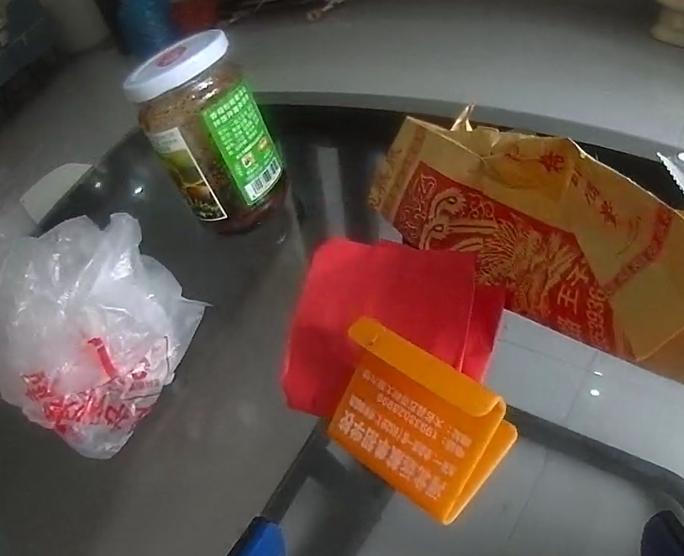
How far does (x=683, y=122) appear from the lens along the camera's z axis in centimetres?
96.9

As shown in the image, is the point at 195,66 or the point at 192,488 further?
the point at 192,488

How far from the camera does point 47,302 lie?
7.82 inches

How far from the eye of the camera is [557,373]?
66.1 cm

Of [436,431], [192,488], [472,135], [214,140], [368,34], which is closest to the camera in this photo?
[436,431]

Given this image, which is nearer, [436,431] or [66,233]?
[436,431]

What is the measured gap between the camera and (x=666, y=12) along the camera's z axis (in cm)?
120.9

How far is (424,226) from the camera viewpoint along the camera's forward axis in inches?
9.66

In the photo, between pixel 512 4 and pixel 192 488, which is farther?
pixel 512 4

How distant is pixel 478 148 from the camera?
22.6 cm

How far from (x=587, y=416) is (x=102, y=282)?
0.61 meters

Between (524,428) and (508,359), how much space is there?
116mm

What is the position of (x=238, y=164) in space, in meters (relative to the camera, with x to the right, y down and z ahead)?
(-0.059, -0.063, 0.280)

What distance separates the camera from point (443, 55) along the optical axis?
145.3cm

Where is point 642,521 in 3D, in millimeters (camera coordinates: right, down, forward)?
(350, 282, 488)

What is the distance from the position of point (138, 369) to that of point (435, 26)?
1.73m

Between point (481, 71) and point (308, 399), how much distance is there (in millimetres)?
1327

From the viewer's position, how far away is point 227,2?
245.6cm

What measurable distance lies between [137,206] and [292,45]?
1.65 m

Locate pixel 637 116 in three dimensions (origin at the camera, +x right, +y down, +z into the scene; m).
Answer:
(0.645, -0.407, 1.020)

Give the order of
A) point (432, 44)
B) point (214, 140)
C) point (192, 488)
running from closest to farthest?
point (214, 140) → point (192, 488) → point (432, 44)

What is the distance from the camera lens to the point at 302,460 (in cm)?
44.0

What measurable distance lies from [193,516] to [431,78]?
1.29 m
